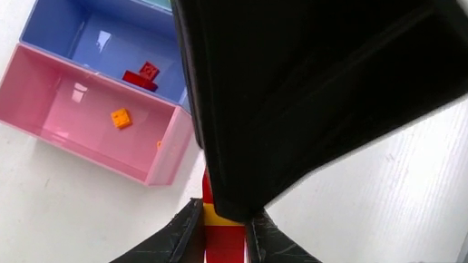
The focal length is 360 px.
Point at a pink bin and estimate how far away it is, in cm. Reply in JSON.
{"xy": [63, 103], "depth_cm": 38.5}
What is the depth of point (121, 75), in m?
0.38
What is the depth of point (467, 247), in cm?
34.5
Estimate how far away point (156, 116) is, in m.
0.37
